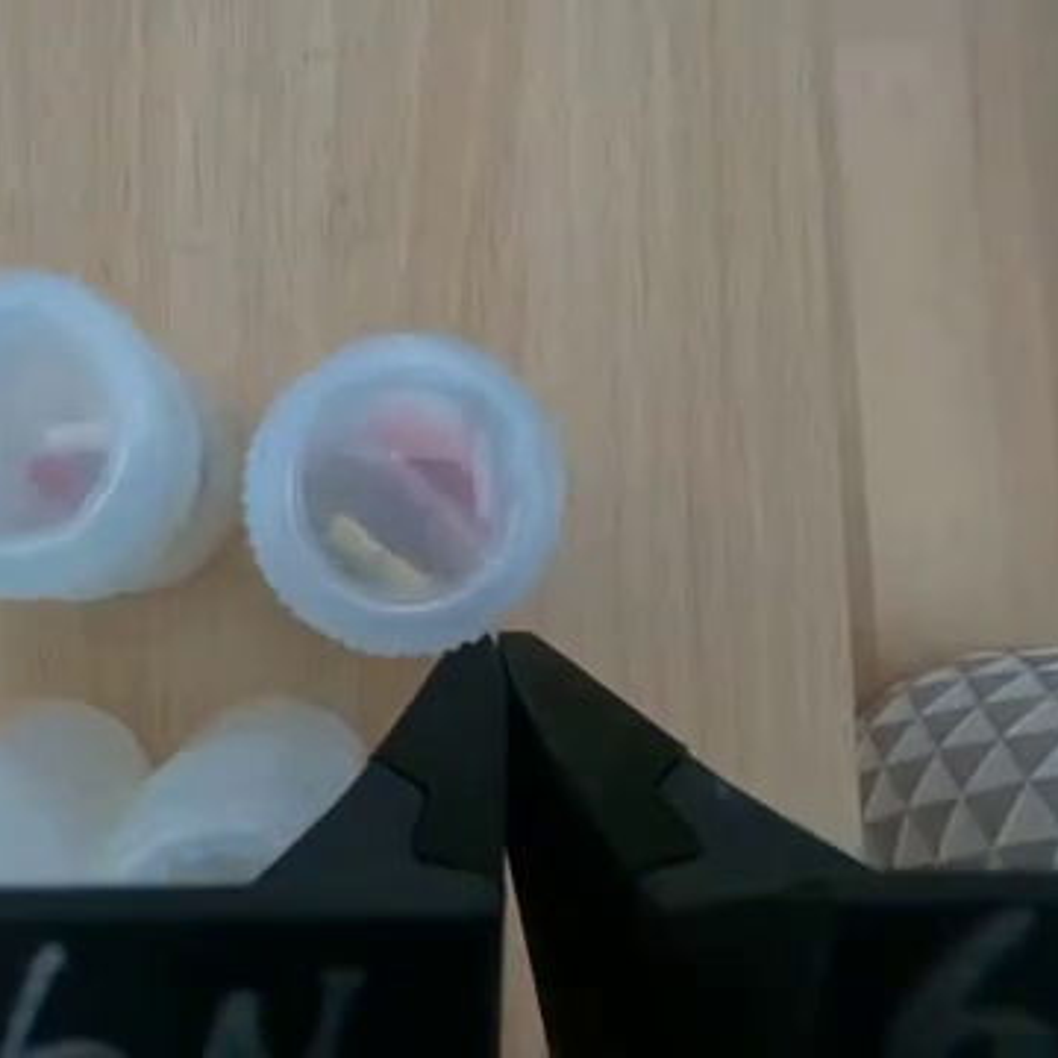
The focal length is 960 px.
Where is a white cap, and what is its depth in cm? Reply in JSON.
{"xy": [19, 412], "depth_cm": 9.4}
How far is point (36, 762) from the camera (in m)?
0.109
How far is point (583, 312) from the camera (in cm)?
15.1
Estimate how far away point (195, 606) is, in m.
0.147
